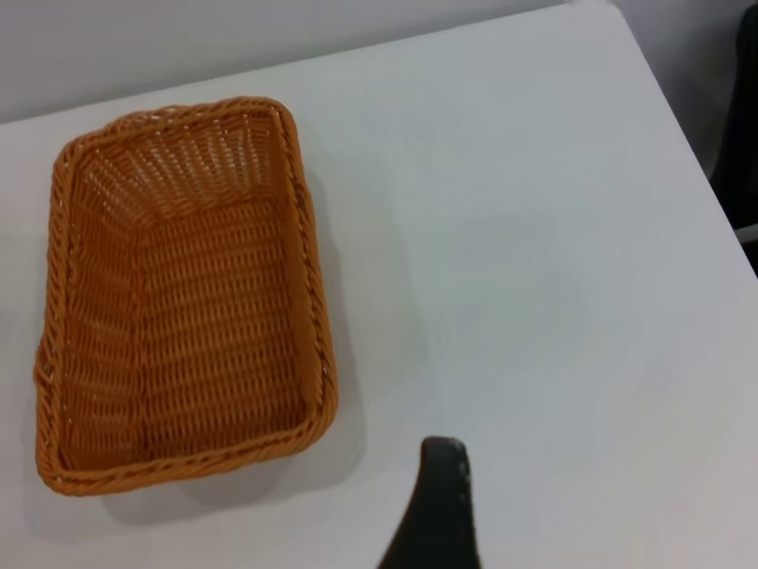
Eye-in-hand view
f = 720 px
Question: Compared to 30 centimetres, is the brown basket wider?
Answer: no

